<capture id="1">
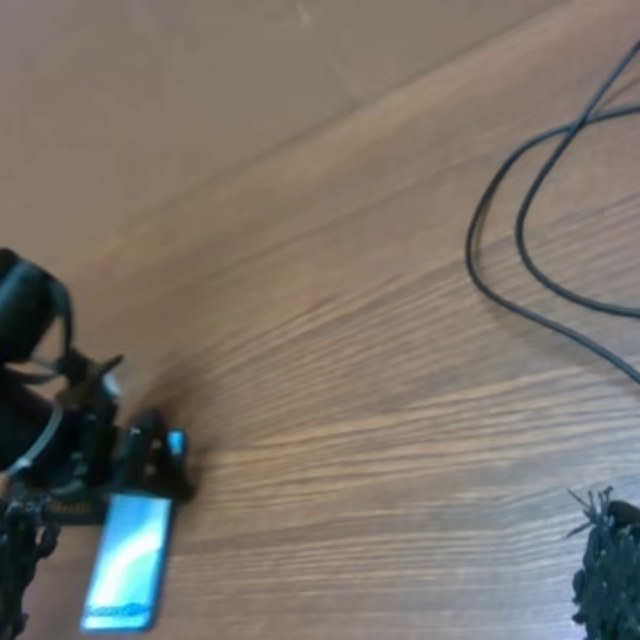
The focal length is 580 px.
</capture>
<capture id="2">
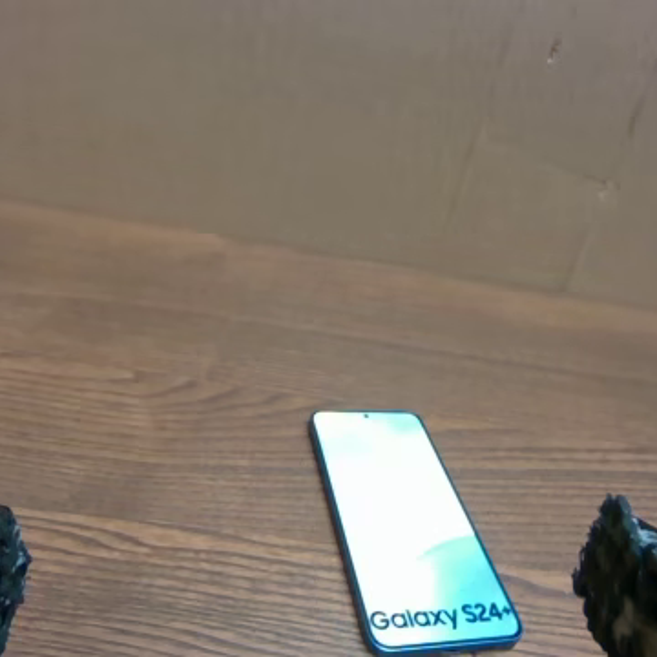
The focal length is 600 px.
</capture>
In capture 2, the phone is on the right.
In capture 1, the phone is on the left.
